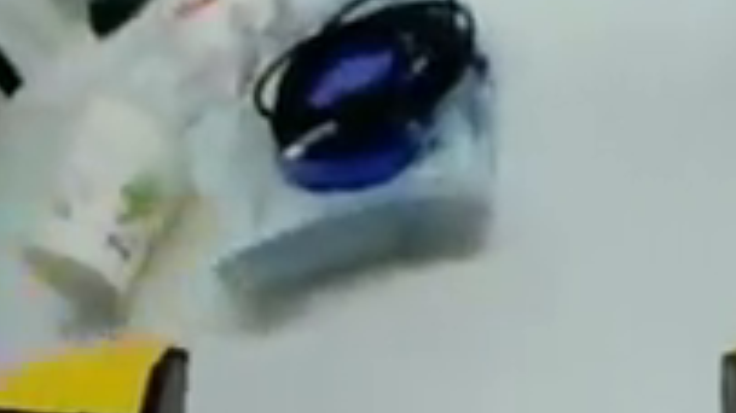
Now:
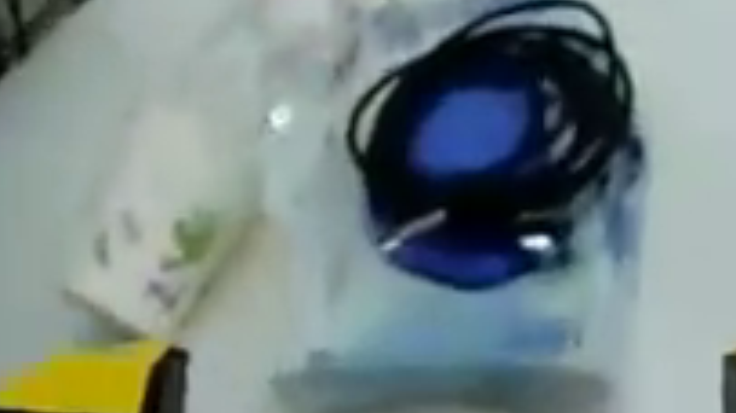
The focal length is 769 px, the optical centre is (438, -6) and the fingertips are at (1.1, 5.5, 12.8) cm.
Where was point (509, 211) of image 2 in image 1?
[386, 117]
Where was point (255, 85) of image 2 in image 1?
[174, 98]
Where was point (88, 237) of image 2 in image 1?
[49, 206]
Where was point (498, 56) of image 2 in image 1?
[367, 29]
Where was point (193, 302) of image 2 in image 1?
[146, 253]
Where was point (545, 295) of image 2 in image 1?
[422, 170]
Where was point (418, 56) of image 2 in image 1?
[306, 39]
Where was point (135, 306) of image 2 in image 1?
[98, 254]
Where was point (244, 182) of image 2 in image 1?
[176, 166]
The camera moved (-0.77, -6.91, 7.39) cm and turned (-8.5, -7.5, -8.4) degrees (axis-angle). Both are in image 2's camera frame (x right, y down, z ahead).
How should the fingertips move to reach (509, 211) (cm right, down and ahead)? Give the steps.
In image 1: (386, 117)
Lens distortion: small
Without the rotation = (386, 117) rotated by (8.5, 7.5, 8.4) degrees = (478, 1)
Parallax in y = 1 - 211 = -210 px
Pixels from centre = 1 - (-6) = 7 px
Depth = (focal length · move down - pixels from centre · move ahead) / parallax = (769 · (-6.91) - 7 · 7.39) / (-210) = (-5313.79 - 51.73) / (-210) = -5365.52 / (-210) = 25.6 cm
Right of the camera ≈ 2.4 cm
Down from the camera ≈ 7.4 cm
Offset = (right, down, depth) - fingertips = (2.4, 7.4, 25.6) - (1.1, 5.5, 12.8) = (1.3, 1.9, 12.8) cm
Is that point where the fingertips would close? no
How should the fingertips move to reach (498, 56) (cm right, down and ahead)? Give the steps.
In image 1: (367, 29)
Lens distortion: small
Without the rotation = (367, 29) rotated by (8.5, 7.5, 8.4) degrees = (472, -88)
Parallax in y = -88 - 56 = -144 px
Pixels from centre = -88 - (-6) = -82 px
Depth = (focal length · move down - pixels from centre · move ahead) / parallax = (769 · (-6.91) - (-82) · 7.39) / (-144) = (-5313.79 - (-605.98)) / (-144) = -4707.81 / (-144) = 32.7 cm
Right of the camera = (x - centre x) · depth / focal length = (498 - 438) · 32.7 / 769 = 2.6 cm
Down from the camera = (y - centre y) · depth / focal length = (56 - (-6)) · 32.7 / 769 = 2.6 cm
Offset = (right, down, depth) - fingertips = (2.6, 2.6, 32.7) - (1.1, 5.5, 12.8) = (1.5, -2.9, 19.9) cm
Is that point where the fingertips would close? no
